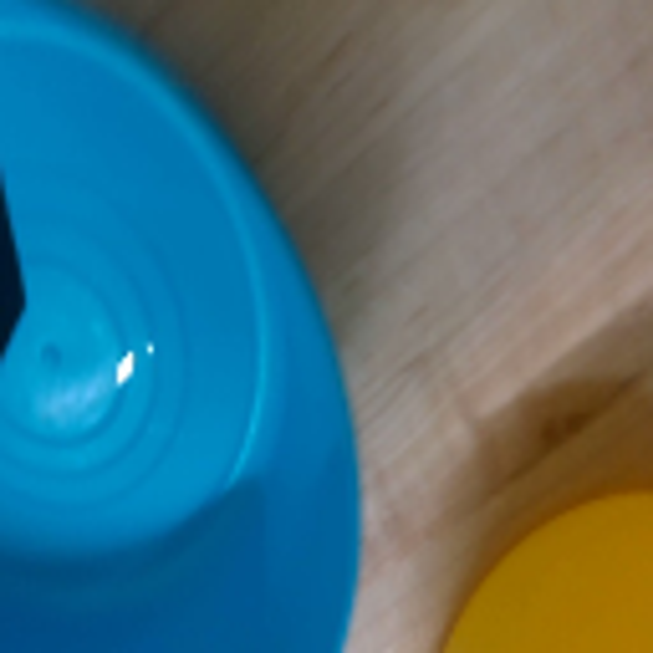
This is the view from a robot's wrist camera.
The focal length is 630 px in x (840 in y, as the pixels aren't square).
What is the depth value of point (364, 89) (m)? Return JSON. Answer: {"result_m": 0.126}
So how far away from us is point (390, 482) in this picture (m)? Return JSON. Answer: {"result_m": 0.158}
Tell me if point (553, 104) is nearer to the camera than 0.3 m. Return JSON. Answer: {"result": true}
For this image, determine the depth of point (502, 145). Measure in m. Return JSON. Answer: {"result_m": 0.132}
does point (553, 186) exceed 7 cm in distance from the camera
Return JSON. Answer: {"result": true}
